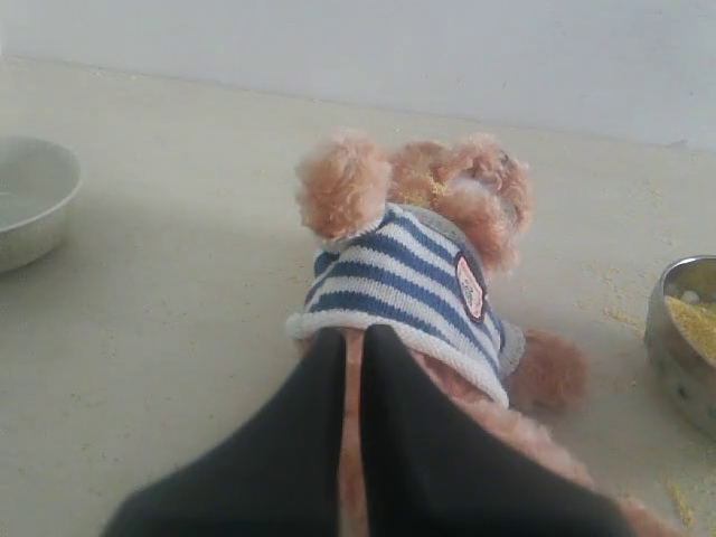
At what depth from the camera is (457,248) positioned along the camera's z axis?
0.924 feet

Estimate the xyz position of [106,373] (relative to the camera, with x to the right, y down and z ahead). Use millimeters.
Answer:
(-143, 74, 318)

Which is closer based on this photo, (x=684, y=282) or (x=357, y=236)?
(x=357, y=236)

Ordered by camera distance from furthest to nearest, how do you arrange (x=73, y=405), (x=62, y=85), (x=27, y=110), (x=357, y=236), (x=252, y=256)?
(x=62, y=85) → (x=27, y=110) → (x=252, y=256) → (x=73, y=405) → (x=357, y=236)

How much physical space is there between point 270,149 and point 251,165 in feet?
0.131

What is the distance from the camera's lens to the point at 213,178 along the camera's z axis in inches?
19.89

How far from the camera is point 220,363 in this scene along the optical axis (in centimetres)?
33.3

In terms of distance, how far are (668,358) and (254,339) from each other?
0.249 m

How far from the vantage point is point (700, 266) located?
1.179ft

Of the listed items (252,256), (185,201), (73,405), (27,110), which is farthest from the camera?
(27,110)

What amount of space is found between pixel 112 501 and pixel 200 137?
38.7cm

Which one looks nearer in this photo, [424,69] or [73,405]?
[73,405]

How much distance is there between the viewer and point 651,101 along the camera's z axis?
0.639 meters

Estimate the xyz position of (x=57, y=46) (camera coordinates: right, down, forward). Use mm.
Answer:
(-367, -243, 685)

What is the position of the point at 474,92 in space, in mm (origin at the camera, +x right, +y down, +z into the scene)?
(141, -180, 657)

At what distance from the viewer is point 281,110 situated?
643 mm

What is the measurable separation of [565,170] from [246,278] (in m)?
0.376

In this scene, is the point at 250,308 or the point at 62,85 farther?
the point at 62,85

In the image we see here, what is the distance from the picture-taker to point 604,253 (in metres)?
0.472

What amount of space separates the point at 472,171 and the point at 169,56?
484 mm

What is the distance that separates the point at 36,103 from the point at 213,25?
21.0 cm

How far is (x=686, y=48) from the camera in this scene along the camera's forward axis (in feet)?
1.966

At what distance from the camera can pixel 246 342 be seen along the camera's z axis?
347 mm
